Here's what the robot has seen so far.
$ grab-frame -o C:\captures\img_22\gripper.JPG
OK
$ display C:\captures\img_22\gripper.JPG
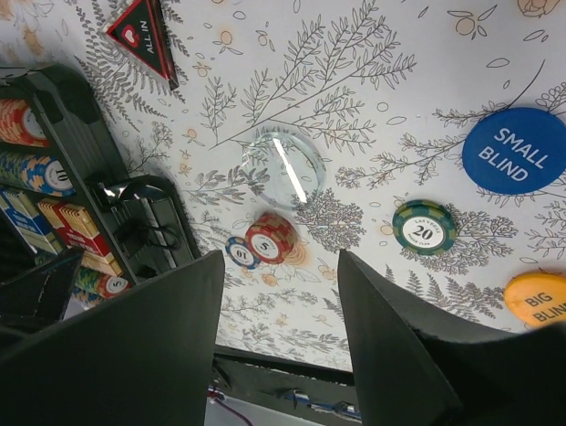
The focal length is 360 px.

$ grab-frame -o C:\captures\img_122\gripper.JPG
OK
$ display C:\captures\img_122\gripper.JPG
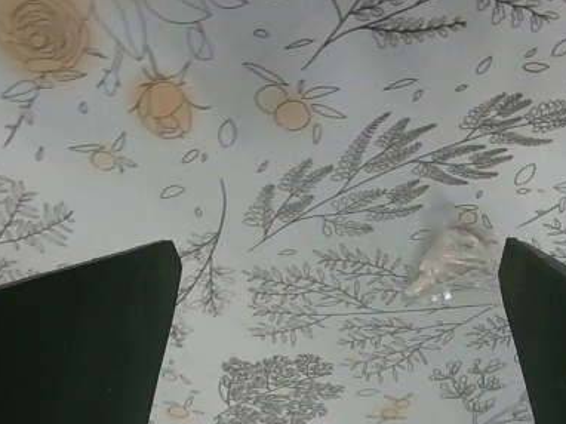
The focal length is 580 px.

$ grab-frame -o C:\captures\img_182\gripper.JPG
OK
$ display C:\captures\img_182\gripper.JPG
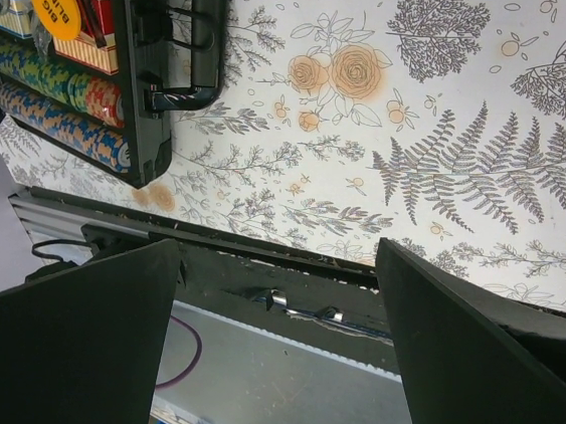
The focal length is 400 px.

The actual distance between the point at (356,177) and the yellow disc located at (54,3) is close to 11 inches.
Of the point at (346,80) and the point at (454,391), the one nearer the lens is the point at (454,391).
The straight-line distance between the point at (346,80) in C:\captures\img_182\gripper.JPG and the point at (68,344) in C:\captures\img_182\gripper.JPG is 11 inches.
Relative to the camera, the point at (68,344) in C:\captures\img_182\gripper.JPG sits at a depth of 3 inches.
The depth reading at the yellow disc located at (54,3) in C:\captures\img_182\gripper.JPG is 11 inches.
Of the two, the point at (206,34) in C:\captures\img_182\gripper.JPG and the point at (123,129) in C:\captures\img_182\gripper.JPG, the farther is the point at (123,129) in C:\captures\img_182\gripper.JPG.
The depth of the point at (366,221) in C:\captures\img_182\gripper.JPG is 14 inches.
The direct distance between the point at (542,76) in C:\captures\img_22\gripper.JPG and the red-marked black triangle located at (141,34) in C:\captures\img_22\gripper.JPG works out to 9 inches.
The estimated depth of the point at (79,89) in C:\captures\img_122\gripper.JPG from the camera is 7 inches.
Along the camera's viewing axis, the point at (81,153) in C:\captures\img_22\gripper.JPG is 12 inches out.
